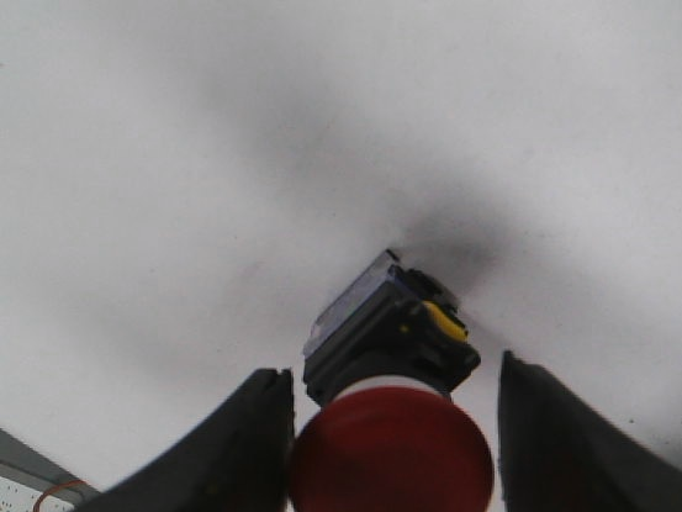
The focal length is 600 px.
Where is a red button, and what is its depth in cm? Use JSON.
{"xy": [392, 465], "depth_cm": 10.8}
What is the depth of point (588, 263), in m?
0.180
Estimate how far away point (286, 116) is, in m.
0.164
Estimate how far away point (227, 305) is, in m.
0.181
